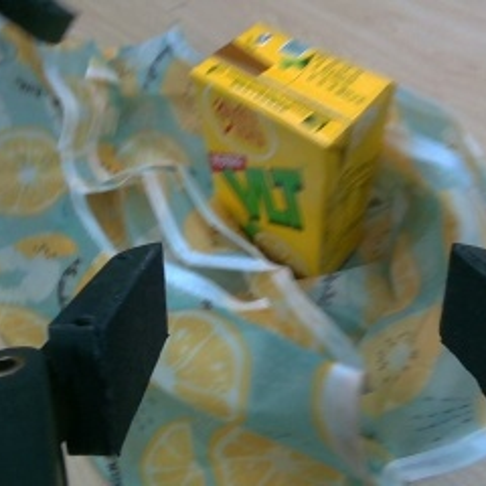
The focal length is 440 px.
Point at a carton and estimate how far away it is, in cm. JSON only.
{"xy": [294, 142], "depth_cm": 14.8}
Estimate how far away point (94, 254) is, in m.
0.226
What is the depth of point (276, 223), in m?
0.193
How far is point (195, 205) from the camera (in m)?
0.220
